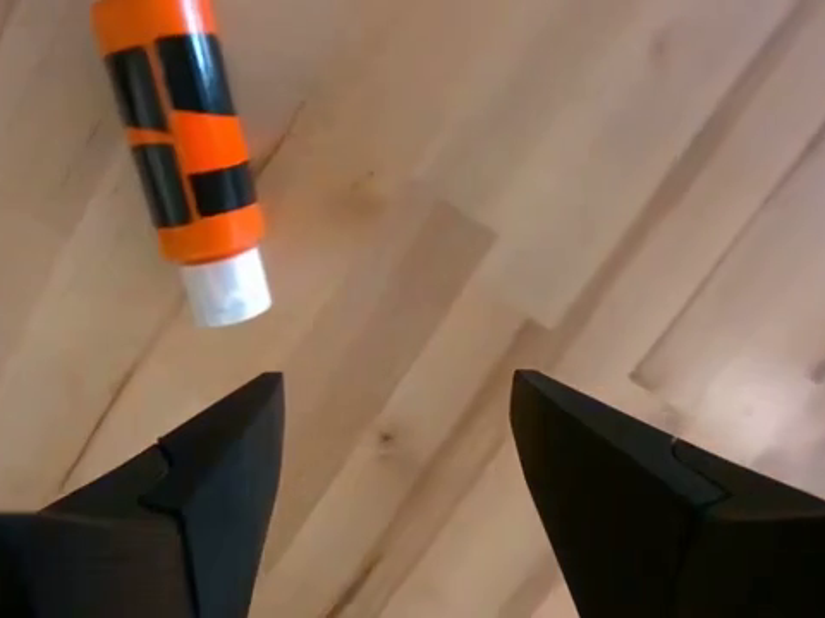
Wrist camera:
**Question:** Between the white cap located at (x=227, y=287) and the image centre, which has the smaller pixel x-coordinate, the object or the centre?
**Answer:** The object

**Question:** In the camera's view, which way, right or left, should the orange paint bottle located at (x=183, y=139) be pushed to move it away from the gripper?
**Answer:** Left

